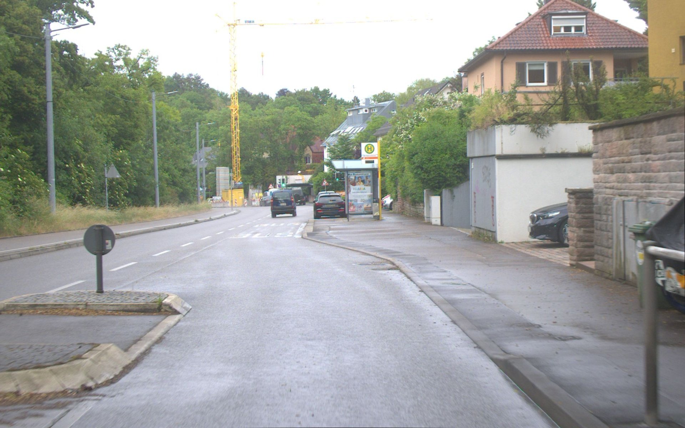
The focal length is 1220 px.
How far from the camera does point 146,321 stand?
45.1 ft

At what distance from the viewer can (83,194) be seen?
2472 inches

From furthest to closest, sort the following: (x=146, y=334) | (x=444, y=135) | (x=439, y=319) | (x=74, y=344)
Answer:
(x=444, y=135) → (x=439, y=319) → (x=146, y=334) → (x=74, y=344)

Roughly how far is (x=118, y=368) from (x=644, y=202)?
971cm

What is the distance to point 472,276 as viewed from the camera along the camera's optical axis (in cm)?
2043

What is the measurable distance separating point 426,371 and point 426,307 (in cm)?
572

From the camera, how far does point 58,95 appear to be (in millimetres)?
61095

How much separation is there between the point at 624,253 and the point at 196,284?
6.76 meters

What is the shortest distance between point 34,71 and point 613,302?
50.2 m

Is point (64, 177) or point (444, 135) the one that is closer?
point (444, 135)

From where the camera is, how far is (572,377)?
30.1ft

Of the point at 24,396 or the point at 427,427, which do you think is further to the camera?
the point at 24,396

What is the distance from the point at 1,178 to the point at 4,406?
110ft

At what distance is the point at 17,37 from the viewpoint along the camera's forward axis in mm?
53870

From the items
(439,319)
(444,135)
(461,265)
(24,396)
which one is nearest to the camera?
(24,396)

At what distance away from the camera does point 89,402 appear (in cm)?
873

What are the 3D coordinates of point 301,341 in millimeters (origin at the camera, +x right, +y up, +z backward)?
(-392, -1317, -12330)

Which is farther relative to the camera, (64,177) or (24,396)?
(64,177)

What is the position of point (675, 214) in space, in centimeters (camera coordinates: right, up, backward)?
(436, -7, -1588)

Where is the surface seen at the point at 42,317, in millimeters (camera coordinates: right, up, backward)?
(-3482, -1251, -14281)

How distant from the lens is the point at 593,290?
57.2 ft

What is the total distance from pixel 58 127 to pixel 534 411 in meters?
55.5

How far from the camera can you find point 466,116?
5326 cm
